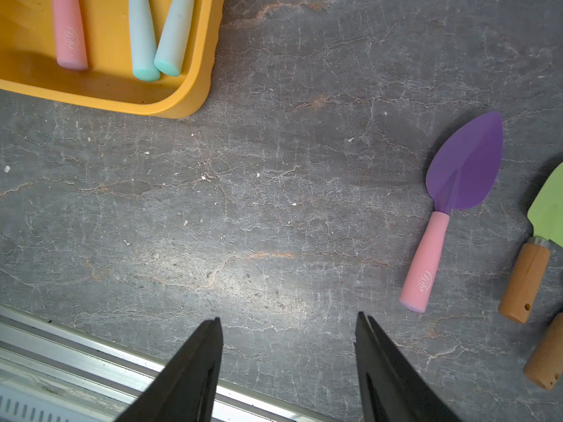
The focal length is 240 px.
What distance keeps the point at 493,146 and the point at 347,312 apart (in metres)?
0.238

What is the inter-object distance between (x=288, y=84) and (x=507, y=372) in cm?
40.9

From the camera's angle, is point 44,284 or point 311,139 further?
point 44,284

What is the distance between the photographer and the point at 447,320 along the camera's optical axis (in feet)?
0.922

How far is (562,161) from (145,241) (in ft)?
1.621

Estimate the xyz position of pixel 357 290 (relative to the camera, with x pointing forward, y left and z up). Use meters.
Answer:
(0.282, -0.091, -0.088)

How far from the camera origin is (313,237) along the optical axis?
0.917 feet

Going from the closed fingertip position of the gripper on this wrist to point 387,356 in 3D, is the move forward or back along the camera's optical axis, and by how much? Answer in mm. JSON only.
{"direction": "back", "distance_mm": 27}

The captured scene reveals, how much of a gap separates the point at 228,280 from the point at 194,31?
0.885 ft

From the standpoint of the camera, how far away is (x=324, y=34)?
10.40 inches

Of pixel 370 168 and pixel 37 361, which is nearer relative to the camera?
pixel 370 168

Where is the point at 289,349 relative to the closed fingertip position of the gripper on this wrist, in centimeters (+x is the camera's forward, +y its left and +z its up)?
(19.3, -0.8, -10.8)

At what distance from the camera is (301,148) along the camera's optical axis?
0.897ft

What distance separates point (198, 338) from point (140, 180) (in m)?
0.257

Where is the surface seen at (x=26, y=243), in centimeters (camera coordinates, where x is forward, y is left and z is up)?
(29.3, 31.1, -3.6)

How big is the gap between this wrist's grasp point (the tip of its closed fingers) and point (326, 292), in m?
0.198

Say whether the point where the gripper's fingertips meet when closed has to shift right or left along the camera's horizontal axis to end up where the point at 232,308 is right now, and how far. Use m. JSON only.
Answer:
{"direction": "left", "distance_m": 0.060}

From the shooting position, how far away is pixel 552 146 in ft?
0.868

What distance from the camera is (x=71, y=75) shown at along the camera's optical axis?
273 mm

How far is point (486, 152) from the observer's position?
10.01 inches

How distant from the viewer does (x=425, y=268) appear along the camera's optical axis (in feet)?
0.808

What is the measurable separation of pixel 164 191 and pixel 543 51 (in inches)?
18.03

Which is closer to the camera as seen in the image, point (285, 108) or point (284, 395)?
point (285, 108)

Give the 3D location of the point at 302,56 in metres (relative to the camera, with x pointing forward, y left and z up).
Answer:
(0.267, -0.024, 0.165)

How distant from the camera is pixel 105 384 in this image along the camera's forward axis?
304 mm
